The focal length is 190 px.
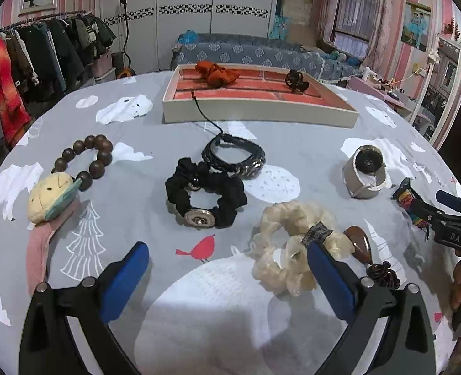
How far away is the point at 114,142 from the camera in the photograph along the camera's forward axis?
219mm

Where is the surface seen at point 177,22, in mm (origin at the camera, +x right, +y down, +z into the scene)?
(-877, -2752, 2244)

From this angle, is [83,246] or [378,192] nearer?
[83,246]

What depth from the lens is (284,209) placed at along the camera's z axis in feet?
0.433

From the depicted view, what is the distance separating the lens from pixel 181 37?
6.823 ft

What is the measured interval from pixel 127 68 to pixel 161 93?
304.8 centimetres

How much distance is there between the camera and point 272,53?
4.258ft

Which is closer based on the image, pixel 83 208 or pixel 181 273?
pixel 181 273

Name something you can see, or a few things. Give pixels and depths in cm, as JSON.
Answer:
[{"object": "cloth", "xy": [151, 293], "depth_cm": 11.1}]

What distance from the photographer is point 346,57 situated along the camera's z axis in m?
2.109

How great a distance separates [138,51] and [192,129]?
11.579ft

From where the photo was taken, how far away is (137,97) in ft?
1.013

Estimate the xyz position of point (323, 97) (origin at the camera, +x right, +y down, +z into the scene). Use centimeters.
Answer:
(21.8, -20.7, 37.6)

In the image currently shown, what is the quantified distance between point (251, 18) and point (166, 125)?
3.569 metres

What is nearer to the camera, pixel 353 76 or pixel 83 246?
pixel 83 246

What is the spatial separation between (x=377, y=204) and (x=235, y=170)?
171 mm

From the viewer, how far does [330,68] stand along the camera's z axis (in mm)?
1420

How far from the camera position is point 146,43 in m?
2.397
